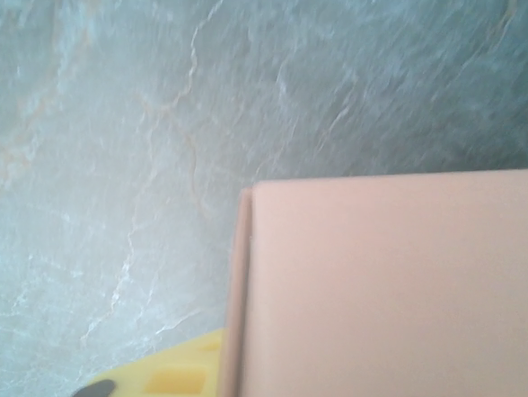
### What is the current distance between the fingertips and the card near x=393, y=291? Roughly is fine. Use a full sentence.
The distance separating the card near x=393, y=291 from the fingertips is 4 centimetres.

